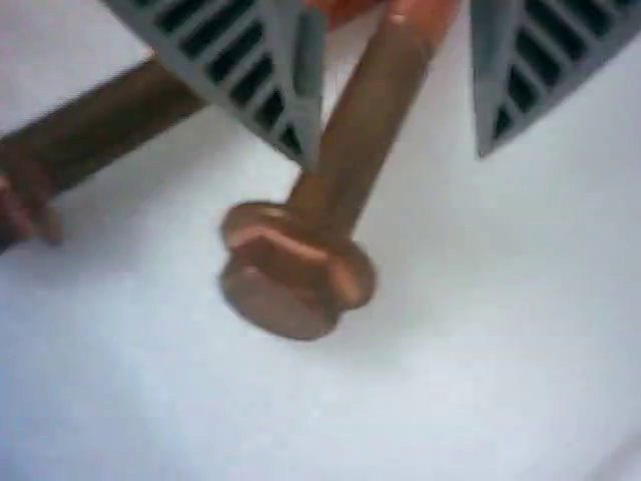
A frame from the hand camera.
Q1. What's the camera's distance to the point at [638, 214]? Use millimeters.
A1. 140 millimeters

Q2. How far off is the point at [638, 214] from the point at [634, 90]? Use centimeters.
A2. 4.0 centimeters

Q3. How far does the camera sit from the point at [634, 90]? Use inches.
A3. 4.8 inches

